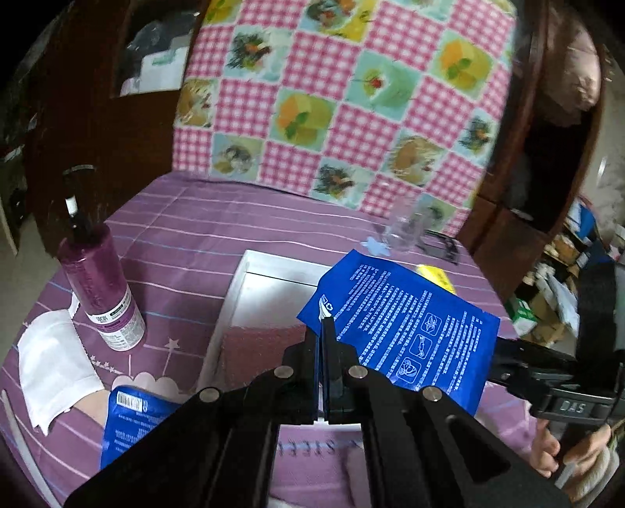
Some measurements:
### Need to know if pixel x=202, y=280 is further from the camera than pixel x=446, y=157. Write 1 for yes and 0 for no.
0

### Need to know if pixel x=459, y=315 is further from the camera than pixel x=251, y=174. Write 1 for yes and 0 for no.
0

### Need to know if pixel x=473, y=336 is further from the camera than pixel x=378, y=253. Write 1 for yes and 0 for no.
0

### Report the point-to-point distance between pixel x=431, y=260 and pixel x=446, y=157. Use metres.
0.232

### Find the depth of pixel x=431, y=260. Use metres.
0.476

